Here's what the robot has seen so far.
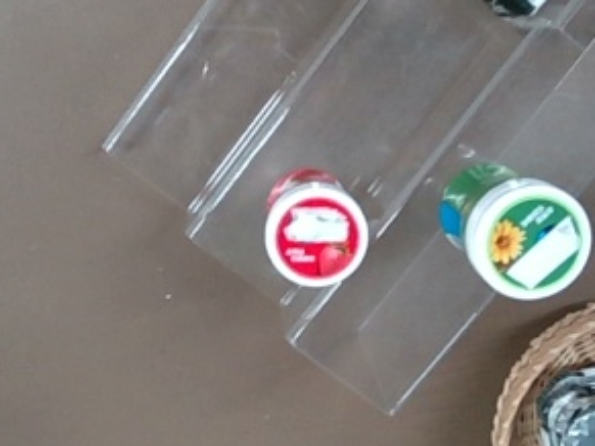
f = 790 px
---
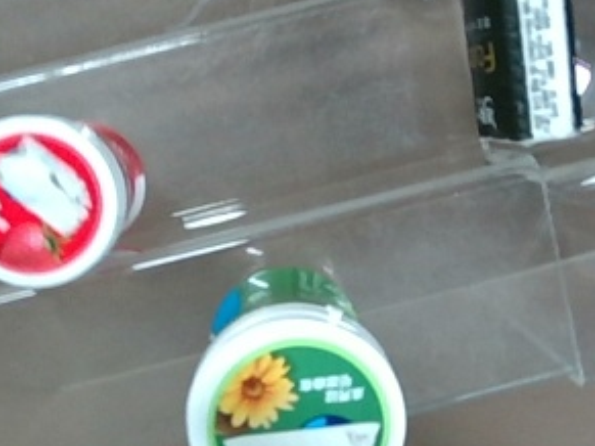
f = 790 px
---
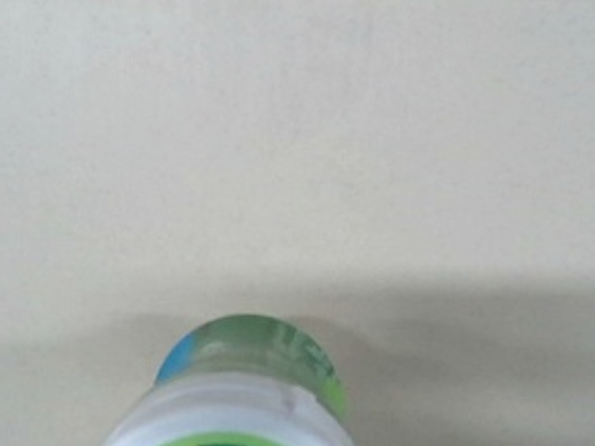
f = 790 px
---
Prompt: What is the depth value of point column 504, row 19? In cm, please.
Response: 24.2 cm.

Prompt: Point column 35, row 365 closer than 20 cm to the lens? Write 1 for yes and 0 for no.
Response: 0

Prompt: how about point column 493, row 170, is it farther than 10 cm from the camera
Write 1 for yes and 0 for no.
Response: 1

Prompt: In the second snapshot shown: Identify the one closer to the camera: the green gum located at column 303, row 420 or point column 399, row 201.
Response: The green gum located at column 303, row 420.

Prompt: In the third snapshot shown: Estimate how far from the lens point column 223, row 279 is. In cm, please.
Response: 24.7 cm.

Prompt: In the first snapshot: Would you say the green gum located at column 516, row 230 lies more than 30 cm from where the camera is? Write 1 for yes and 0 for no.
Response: 1

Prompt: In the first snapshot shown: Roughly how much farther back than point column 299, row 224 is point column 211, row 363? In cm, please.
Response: 19.7 cm.

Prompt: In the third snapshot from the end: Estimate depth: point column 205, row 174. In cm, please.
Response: 58.2 cm.

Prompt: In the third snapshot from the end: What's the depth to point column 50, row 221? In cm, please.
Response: 58.5 cm.

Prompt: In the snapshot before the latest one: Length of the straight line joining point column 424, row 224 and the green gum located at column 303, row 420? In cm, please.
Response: 10.7 cm.

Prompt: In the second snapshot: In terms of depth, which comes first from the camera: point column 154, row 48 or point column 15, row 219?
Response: Point column 15, row 219.

